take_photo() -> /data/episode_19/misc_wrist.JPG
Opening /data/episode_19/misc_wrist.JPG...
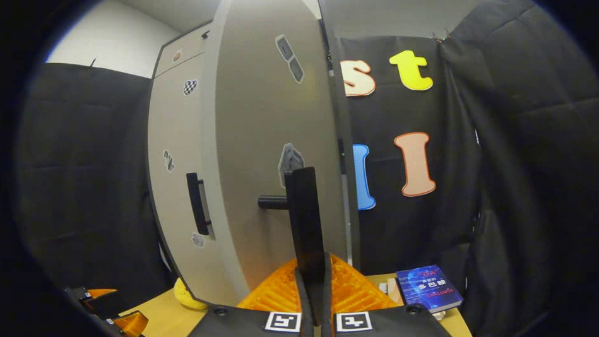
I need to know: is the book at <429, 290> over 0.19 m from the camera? yes
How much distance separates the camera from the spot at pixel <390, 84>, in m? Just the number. 0.831
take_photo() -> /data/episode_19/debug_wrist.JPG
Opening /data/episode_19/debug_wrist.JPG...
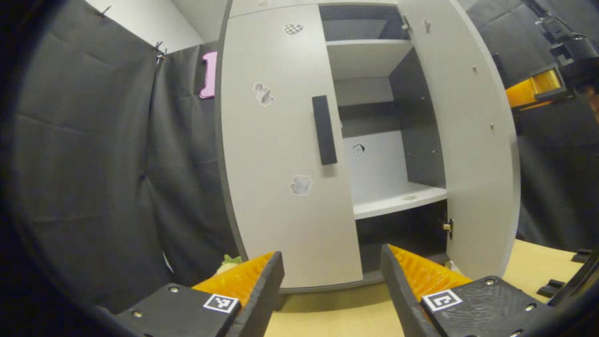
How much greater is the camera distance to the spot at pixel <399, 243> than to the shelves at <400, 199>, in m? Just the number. 0.139
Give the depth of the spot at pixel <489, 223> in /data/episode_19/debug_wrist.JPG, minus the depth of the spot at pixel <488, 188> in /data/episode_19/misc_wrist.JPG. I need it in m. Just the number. -0.330
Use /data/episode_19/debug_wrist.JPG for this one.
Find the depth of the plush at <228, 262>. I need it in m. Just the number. 0.651
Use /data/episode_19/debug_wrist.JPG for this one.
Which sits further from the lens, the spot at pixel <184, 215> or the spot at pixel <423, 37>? spot at pixel <184, 215>
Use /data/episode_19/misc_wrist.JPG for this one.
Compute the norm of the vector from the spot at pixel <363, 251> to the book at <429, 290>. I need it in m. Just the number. 0.445
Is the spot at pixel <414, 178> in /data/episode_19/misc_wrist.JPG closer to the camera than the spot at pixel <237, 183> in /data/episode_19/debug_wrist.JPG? no
